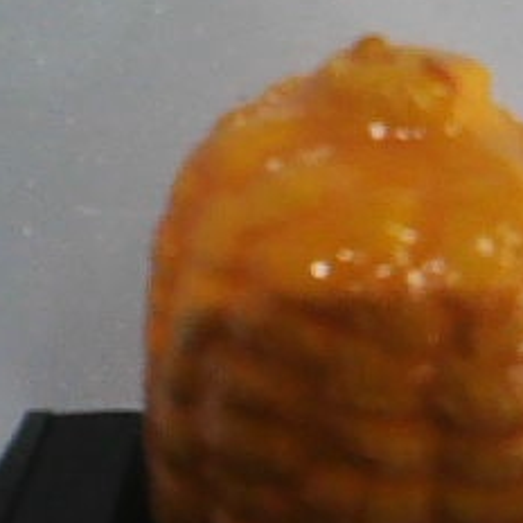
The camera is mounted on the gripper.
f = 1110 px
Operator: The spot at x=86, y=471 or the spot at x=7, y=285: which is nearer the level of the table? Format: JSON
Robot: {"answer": "spot at x=7, y=285"}
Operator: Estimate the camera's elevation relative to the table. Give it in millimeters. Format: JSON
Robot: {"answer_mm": 121}
